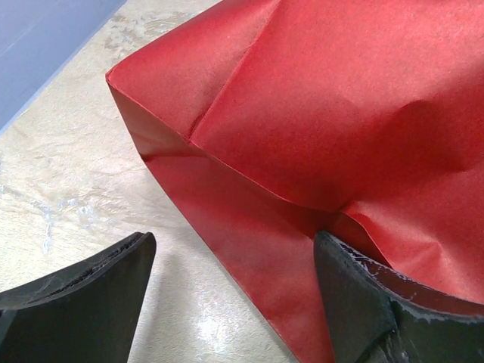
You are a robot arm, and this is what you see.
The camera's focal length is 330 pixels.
Looking down the gripper's axis, the fingertips are behind the red paper @ (356, 119) by 0.7 cm.
To be in line with the red paper @ (356, 119), the fingertips should slide 4.3 cm right.
